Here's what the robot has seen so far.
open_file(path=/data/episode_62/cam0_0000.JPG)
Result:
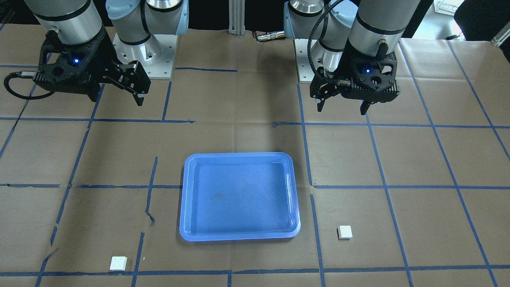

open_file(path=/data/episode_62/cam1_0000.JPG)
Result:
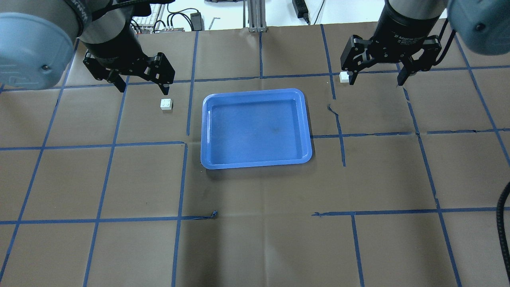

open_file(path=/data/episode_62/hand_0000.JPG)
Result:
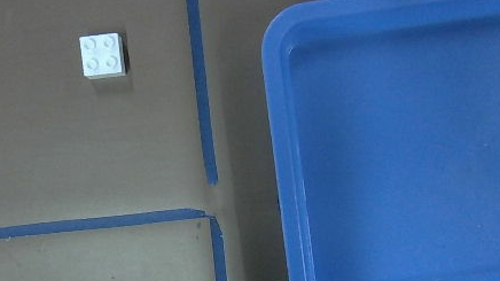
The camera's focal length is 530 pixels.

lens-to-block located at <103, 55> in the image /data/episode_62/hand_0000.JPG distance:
444 mm
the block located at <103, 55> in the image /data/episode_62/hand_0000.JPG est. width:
38 mm
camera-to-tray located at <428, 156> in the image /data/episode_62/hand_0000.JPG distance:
455 mm
